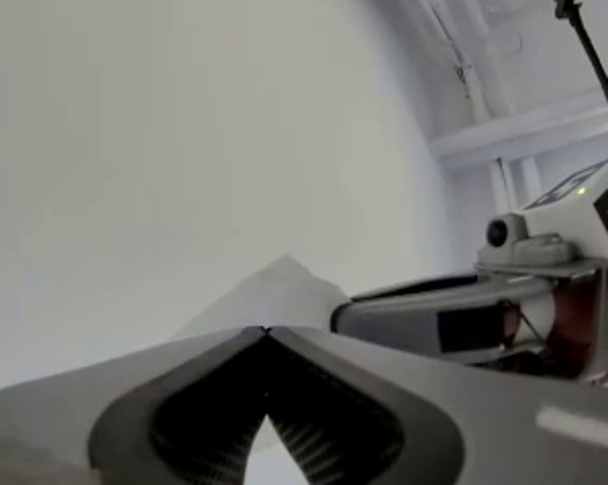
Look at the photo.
depth of the surface at [54, 206] = 36.3cm
camera-to-surface at [247, 221] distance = 65.9cm
depth reading for the surface at [188, 241] = 54.7cm
closest between the surface at [278, 37] and the surface at [472, 174] = the surface at [278, 37]
the surface at [96, 202] depth estimate = 41.5cm
